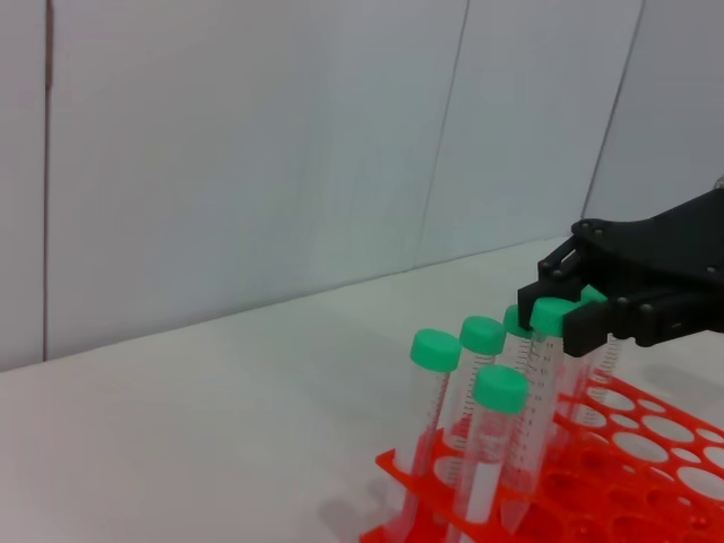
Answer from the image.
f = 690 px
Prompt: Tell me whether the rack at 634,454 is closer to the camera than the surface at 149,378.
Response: yes

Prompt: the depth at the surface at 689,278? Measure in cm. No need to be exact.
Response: 28

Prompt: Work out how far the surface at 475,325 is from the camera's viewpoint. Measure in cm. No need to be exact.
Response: 32

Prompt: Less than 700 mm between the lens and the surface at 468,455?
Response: yes

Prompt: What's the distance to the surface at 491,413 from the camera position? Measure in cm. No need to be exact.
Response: 27

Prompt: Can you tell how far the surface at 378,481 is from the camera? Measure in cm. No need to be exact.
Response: 39

